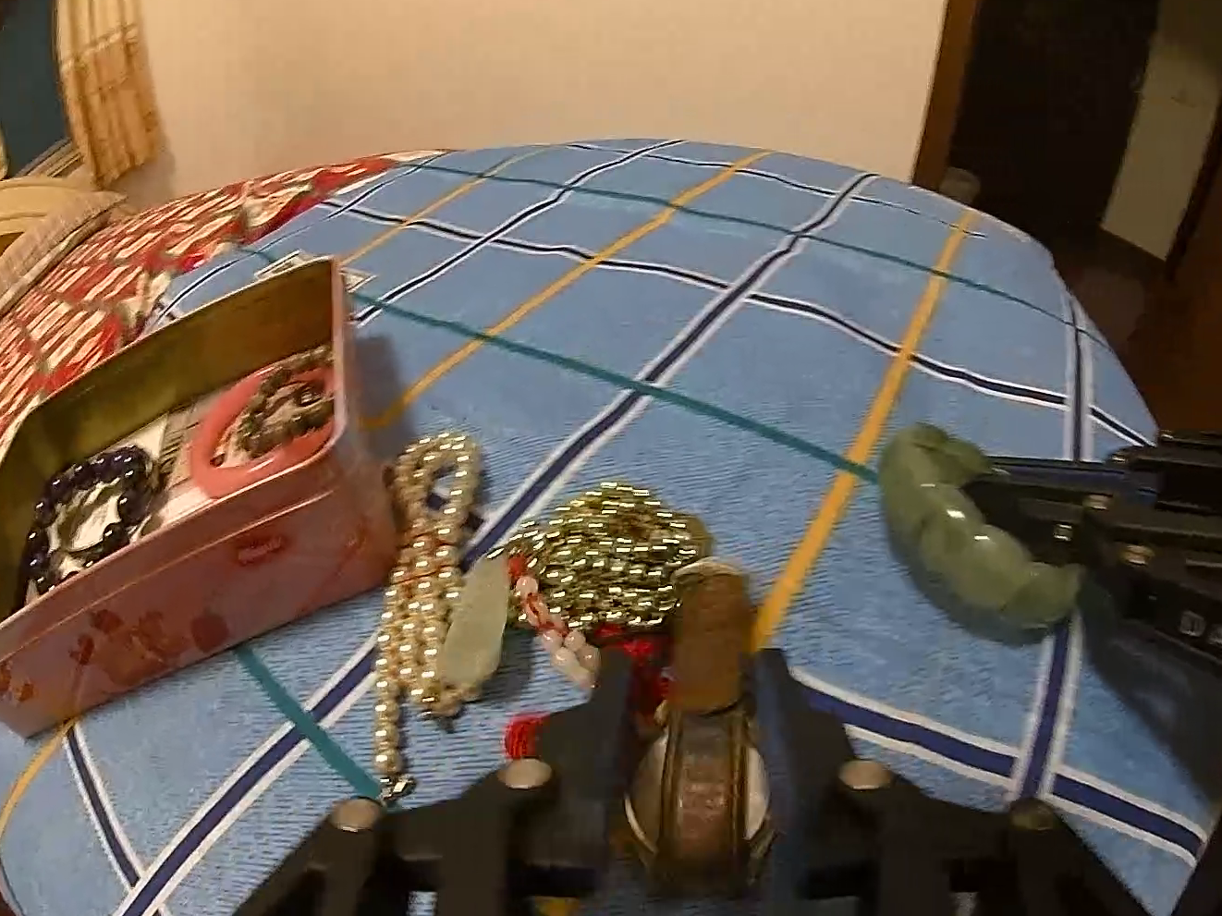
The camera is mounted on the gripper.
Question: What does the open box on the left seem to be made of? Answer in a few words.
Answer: Thin metal, like tin

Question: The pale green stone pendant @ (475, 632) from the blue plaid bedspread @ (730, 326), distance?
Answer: 16 centimeters

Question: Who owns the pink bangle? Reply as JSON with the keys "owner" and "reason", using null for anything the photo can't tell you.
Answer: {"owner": null, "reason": "The photo doesn't show who owns the bangle."}

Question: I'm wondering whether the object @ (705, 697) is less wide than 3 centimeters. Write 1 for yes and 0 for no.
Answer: 1

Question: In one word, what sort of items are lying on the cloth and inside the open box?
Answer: Jewelry

